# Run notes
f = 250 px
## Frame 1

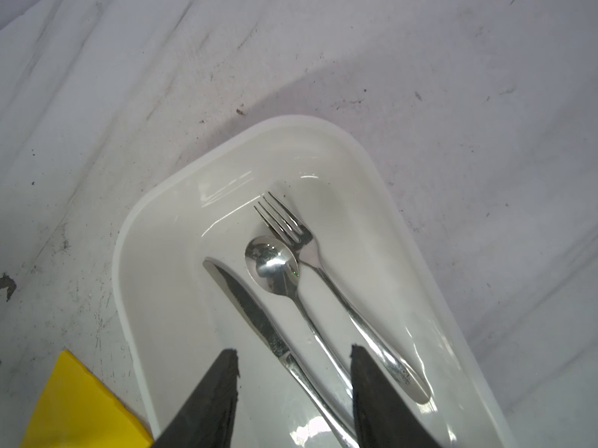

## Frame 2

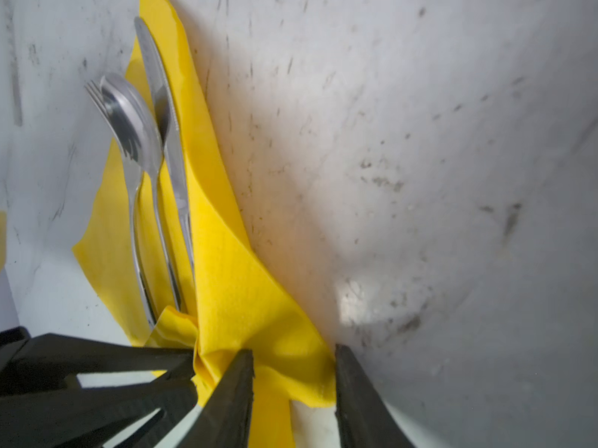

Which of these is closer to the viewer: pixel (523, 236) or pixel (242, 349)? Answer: pixel (523, 236)
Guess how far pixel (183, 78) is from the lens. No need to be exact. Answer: 4 inches
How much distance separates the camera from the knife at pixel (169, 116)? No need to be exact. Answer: 4 inches
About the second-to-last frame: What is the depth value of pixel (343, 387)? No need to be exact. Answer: 7 inches
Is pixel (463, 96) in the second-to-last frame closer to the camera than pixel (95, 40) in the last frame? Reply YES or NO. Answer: NO
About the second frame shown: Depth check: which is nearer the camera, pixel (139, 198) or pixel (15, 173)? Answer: pixel (139, 198)
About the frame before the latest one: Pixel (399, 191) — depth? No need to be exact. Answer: 7 inches
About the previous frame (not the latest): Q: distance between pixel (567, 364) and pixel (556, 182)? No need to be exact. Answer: 4 inches
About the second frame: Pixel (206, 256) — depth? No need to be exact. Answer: 4 inches
